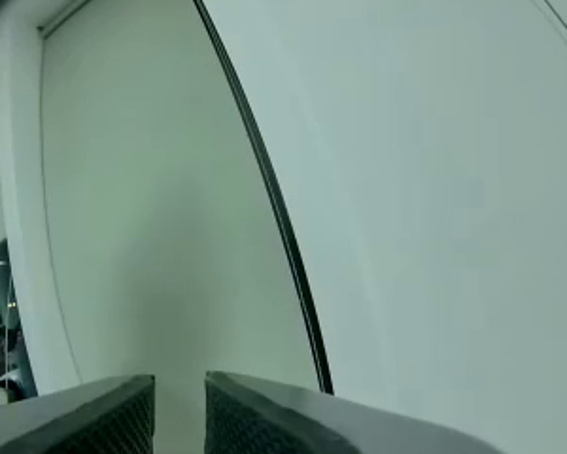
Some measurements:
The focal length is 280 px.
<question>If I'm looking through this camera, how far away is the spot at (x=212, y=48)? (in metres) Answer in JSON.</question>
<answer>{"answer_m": 0.797}</answer>
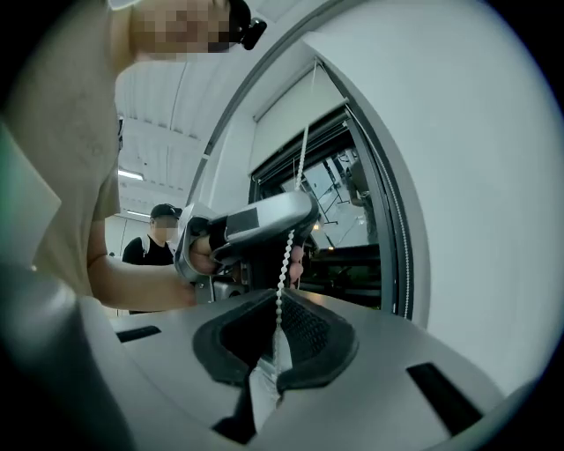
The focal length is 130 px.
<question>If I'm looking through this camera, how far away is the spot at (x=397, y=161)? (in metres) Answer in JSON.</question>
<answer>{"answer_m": 0.280}</answer>
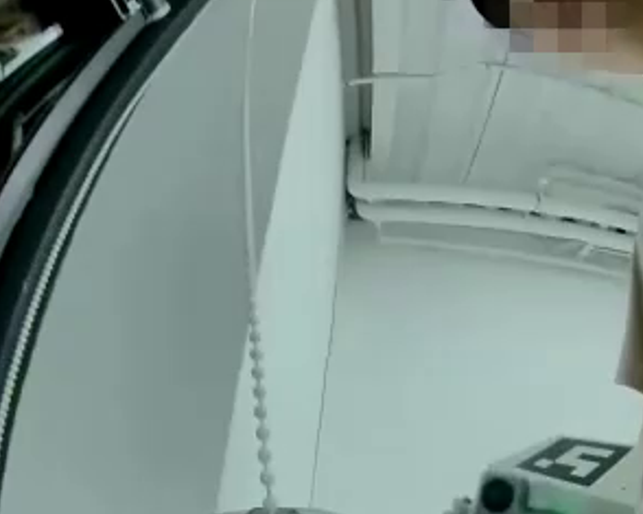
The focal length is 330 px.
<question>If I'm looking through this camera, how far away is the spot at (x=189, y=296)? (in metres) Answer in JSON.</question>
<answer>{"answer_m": 0.264}</answer>
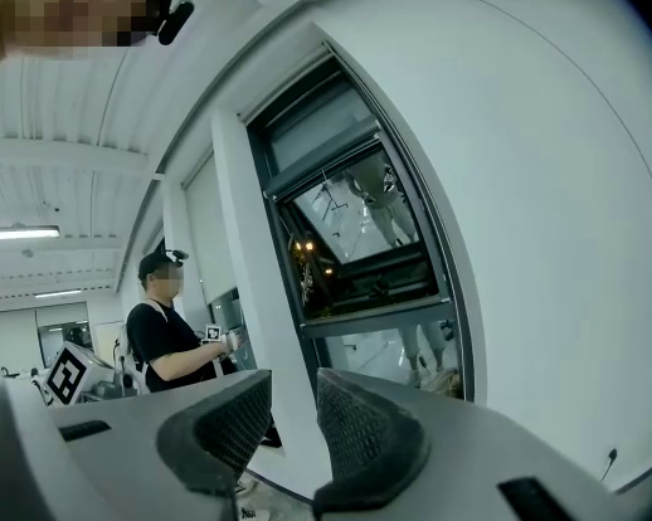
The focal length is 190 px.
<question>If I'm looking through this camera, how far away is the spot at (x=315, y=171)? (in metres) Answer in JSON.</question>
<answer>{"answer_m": 0.963}</answer>
